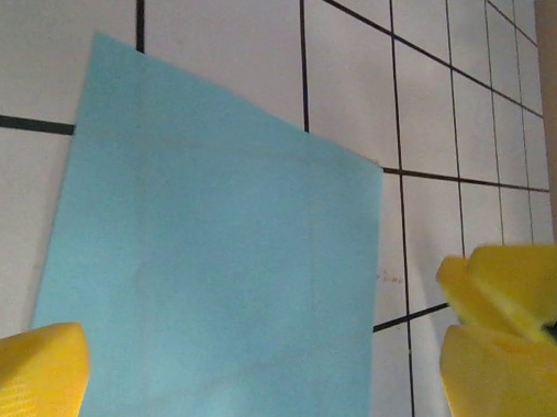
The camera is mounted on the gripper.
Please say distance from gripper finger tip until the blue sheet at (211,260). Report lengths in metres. 0.096
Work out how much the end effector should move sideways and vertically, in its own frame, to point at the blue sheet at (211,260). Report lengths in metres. left: 0.022; down: 0.039
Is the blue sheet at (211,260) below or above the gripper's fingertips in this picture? above
